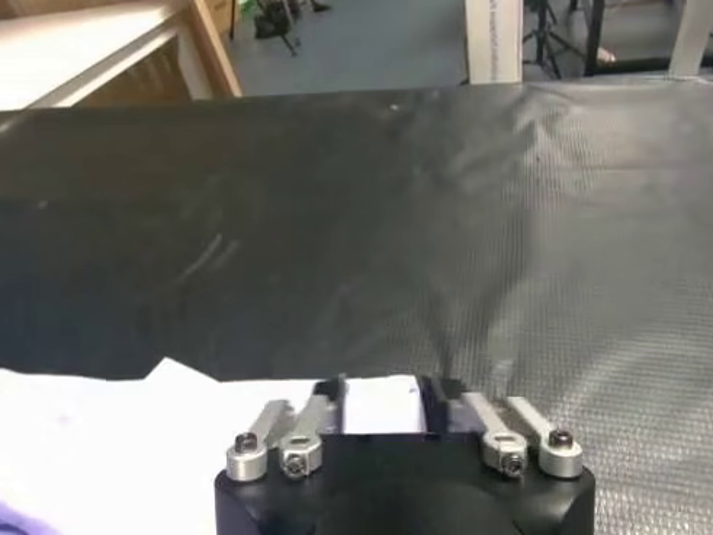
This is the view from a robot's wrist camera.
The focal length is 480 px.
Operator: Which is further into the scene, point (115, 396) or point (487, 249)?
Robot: Point (487, 249)
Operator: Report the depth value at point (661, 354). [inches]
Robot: 8.8 inches
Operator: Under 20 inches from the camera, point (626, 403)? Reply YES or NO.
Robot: YES
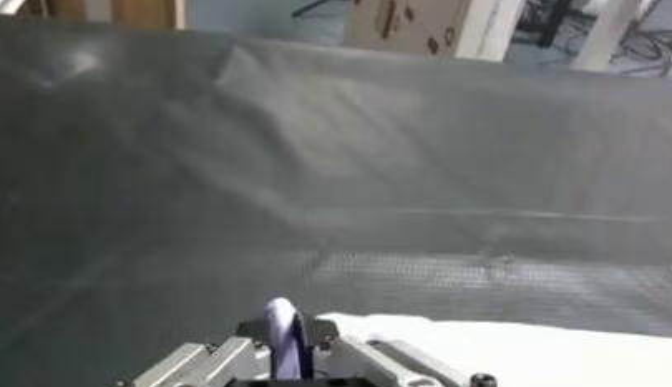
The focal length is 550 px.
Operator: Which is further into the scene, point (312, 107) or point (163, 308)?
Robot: Point (312, 107)
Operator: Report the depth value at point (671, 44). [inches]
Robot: 101.8 inches
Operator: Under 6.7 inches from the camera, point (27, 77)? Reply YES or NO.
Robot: NO
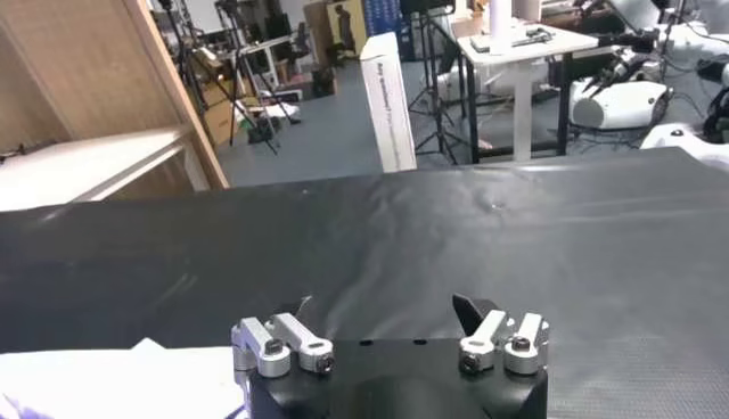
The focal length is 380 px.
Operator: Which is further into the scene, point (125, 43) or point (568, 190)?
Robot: Point (125, 43)
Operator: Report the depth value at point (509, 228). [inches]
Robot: 16.1 inches
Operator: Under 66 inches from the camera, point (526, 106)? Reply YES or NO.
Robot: YES
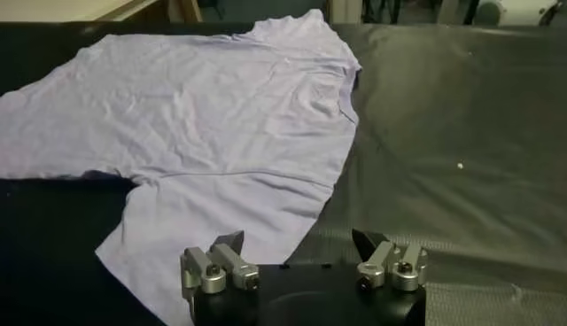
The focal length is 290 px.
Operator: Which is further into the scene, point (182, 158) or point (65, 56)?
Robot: Point (65, 56)
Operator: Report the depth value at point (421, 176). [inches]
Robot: 11.5 inches
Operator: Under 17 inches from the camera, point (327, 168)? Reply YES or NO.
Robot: YES
